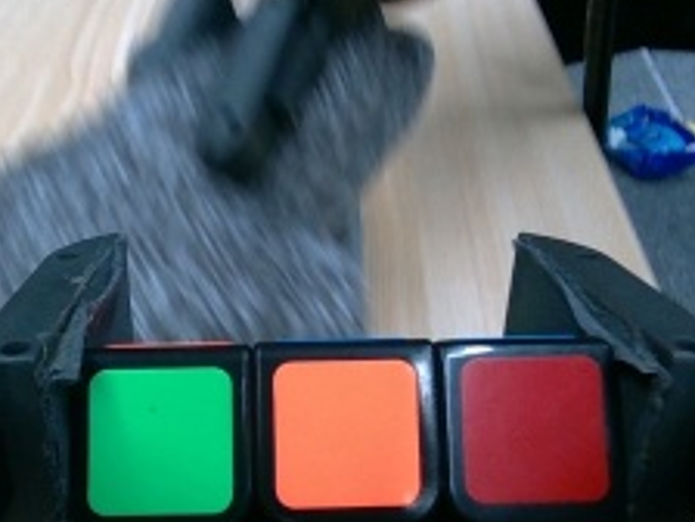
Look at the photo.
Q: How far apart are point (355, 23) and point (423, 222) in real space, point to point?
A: 13.0cm
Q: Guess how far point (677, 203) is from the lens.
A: 136.2cm
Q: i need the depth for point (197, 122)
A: 13.3cm
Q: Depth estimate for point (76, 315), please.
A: 7.8cm
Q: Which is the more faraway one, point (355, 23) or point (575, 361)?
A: point (355, 23)
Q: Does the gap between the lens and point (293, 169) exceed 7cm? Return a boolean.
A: true
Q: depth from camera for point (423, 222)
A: 26.9cm
